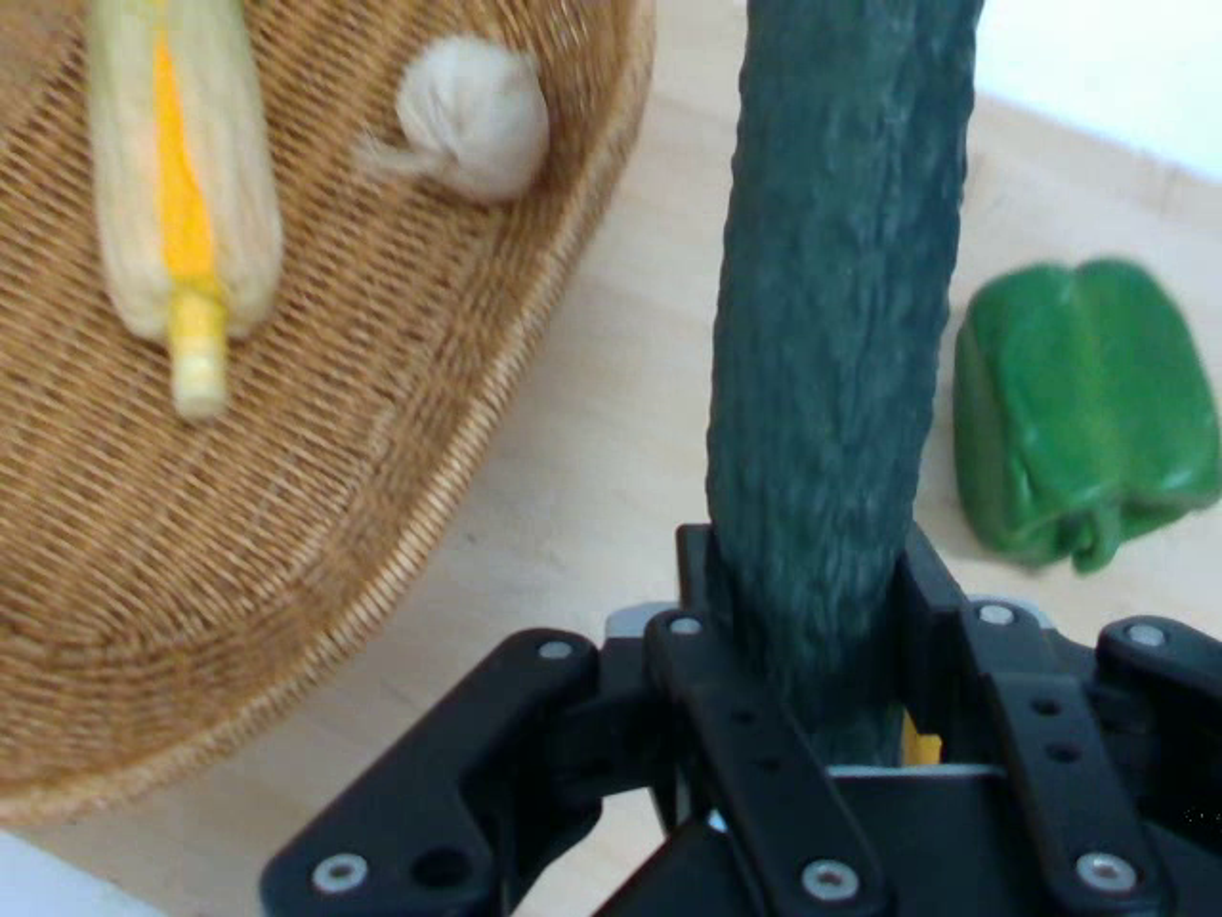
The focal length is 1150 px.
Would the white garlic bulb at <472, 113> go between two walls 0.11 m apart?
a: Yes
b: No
a
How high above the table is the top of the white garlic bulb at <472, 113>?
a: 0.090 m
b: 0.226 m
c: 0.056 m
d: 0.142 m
c
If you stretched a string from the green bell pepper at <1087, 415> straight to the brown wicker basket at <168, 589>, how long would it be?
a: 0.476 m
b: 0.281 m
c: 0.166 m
b
